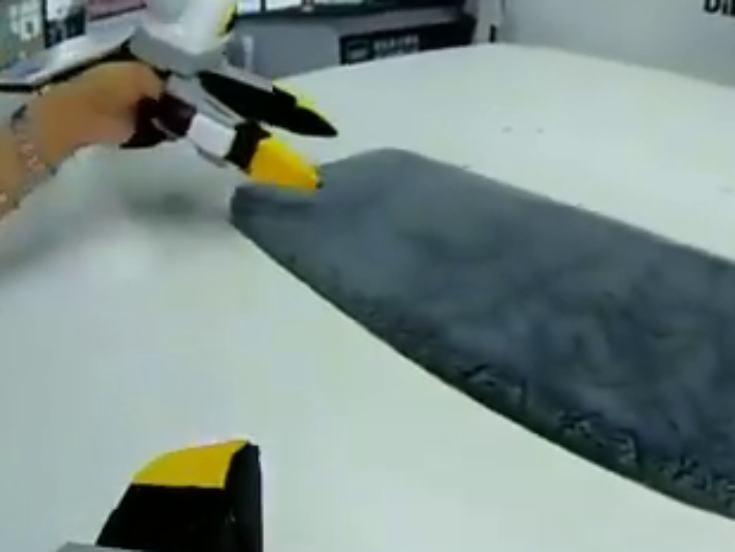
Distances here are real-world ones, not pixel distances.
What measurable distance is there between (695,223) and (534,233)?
13.3cm

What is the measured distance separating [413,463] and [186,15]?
0.316m

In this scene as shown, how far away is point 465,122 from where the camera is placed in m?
0.537

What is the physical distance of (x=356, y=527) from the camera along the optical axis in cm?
16.1

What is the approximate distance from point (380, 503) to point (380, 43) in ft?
8.072

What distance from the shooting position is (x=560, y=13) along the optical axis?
2.284m

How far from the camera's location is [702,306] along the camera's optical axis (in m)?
0.212

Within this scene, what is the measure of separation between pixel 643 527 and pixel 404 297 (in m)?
0.156

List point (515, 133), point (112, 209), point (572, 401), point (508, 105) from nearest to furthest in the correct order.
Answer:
point (572, 401) → point (112, 209) → point (515, 133) → point (508, 105)

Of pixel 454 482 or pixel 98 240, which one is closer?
pixel 454 482

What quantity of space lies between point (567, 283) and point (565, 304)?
19 millimetres

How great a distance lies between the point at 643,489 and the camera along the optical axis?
15.2cm

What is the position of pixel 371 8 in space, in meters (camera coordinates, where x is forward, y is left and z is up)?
(2.295, 0.056, 1.332)

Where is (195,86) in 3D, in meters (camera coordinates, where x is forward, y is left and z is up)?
(0.327, 0.131, 0.127)

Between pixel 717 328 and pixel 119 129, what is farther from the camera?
pixel 119 129

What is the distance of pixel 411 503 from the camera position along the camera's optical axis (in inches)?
6.56

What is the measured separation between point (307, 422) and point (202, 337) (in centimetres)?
8.5

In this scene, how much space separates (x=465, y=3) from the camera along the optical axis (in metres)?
2.368

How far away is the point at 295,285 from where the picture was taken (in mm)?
291

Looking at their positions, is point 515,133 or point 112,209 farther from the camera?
point 515,133

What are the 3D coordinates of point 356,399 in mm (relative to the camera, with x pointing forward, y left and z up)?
(214, 6, -53)

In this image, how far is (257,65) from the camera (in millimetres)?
2653

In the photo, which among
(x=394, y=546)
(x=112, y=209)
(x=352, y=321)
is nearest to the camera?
(x=394, y=546)
